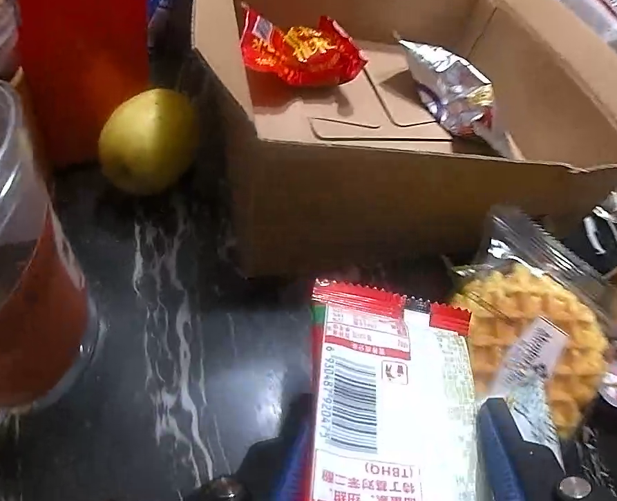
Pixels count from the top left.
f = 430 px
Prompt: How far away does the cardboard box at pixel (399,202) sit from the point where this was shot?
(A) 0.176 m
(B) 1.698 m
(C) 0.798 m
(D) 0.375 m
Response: (A)

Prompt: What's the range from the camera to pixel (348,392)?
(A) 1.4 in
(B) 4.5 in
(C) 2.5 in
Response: (B)

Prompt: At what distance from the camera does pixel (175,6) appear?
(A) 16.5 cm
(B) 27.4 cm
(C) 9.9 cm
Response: (B)

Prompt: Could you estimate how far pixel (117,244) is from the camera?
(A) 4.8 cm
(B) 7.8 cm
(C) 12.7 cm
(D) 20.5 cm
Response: (D)

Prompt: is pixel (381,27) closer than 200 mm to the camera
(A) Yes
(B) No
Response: (B)

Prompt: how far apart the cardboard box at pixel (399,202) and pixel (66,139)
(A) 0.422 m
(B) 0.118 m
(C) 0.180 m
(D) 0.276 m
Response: (C)

